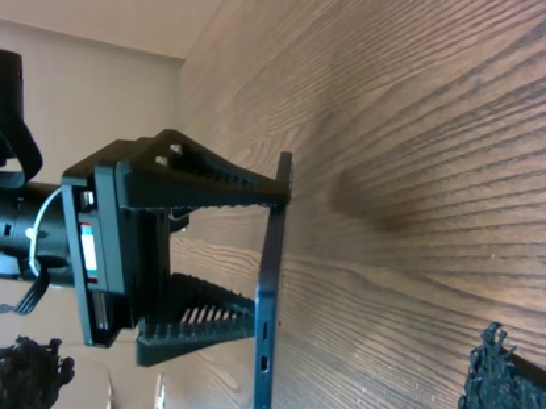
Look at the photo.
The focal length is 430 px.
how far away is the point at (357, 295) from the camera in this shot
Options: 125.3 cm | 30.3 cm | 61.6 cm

30.3 cm

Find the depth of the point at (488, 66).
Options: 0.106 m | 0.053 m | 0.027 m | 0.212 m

0.212 m

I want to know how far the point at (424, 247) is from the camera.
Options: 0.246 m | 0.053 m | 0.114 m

0.246 m

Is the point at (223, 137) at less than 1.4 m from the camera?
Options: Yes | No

Yes

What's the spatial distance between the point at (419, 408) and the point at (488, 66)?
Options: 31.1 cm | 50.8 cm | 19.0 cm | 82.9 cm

19.0 cm

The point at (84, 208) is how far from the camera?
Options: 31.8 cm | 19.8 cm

19.8 cm

